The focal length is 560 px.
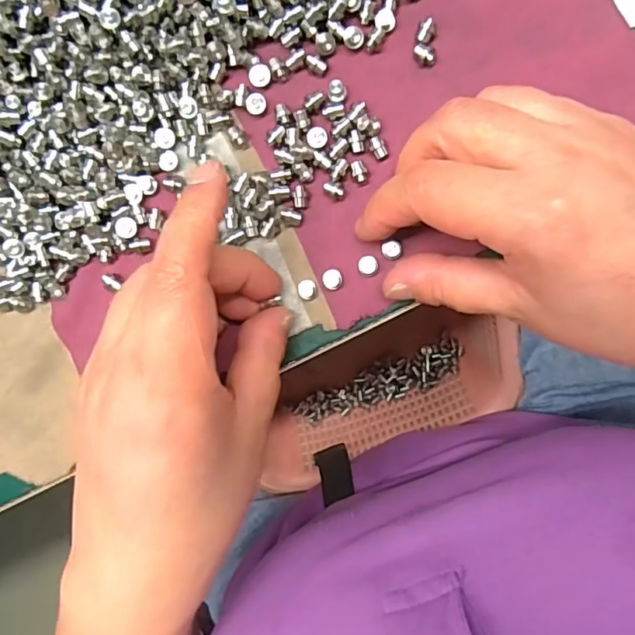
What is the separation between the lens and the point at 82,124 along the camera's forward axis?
0.225 metres

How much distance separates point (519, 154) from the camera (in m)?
0.173

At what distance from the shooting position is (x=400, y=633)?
0.192m

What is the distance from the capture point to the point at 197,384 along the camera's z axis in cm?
16.8

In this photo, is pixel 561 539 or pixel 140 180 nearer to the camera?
pixel 561 539

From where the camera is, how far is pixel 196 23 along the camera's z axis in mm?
220

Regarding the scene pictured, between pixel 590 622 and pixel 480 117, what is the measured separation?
164mm

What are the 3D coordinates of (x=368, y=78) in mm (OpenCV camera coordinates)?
(21, -96, 227)

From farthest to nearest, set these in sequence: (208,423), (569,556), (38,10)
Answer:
(38,10), (569,556), (208,423)

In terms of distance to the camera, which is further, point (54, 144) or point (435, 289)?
point (54, 144)

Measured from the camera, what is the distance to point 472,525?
8.57 inches

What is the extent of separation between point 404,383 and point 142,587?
0.313 metres

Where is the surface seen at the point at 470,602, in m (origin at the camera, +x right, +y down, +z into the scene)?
(0.053, 0.099, 0.195)

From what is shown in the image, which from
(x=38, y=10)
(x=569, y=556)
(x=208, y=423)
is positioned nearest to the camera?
(x=208, y=423)

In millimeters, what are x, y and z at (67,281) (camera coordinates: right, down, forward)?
(-108, -16, 242)

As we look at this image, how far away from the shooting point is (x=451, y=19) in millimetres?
221

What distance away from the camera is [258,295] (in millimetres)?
216

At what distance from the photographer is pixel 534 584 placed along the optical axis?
0.194 metres

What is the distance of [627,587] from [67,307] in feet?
0.774

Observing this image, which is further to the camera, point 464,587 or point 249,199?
point 249,199

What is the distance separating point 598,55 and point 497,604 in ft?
0.671

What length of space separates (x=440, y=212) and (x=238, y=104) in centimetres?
10.3

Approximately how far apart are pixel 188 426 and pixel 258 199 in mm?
103
